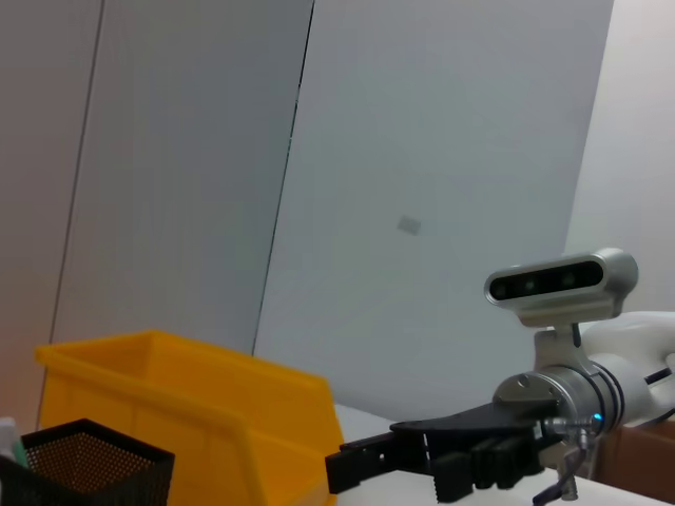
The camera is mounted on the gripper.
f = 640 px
**Question:** distance the spot at x=287, y=61 and the spot at x=562, y=69
[mm] A rough figure will do. Use a full sentence.
**Answer:** The Euclidean distance from the spot at x=287, y=61 to the spot at x=562, y=69 measures 365 mm.

**Question:** What depth would a depth sensor at the camera report for the spot at x=82, y=106? [mm] A rough figure will do. Use a full sentence.
**Answer:** From the viewpoint of this photo, the spot at x=82, y=106 is 566 mm away.

**Question:** how far between the spot at x=576, y=143 and the spot at x=82, y=106
[mm] A rough figure will do. Use a full sentence.
**Answer:** The distance of the spot at x=576, y=143 from the spot at x=82, y=106 is about 599 mm.

**Question:** Need to know the nearer one: the spot at x=287, y=61 or the spot at x=584, y=201. Use a full sentence.
**Answer:** Between the spot at x=287, y=61 and the spot at x=584, y=201, the one more in the foreground is the spot at x=287, y=61.

**Question:** Compute the depth of the spot at x=278, y=201 in camera coordinates. [mm] A rough figure will do. Use a full sentence.
**Answer:** From the lens, the spot at x=278, y=201 is about 944 mm away.

**Question:** What's the depth to the spot at x=388, y=319? [mm] A rough figure will do. Use a full sentence.
**Answer:** In camera coordinates, the spot at x=388, y=319 has a depth of 900 mm.

**Question:** How far away does the spot at x=576, y=143 sit from the point where this was shot? [mm] A rough figure will do. Use a full sentence.
**Answer:** From where the picture was taken, the spot at x=576, y=143 is about 837 mm away.

**Question:** Estimate the real-world distance between the spot at x=584, y=201 and the spot at x=278, y=201. [mm] A rough figure will do. Use a full sentence.
**Answer:** A straight line from the spot at x=584, y=201 to the spot at x=278, y=201 would be 2296 mm long.

